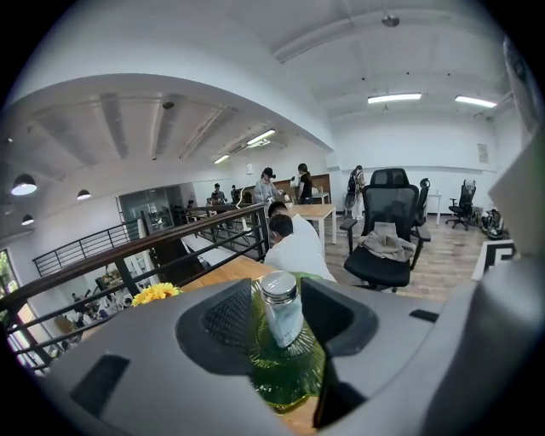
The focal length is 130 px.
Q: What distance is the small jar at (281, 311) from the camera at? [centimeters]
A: ~10.8 cm.
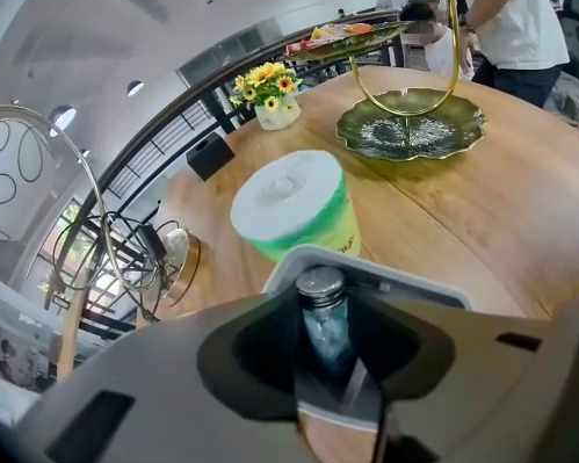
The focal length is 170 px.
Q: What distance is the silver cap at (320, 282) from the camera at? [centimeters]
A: ~10.7 cm.
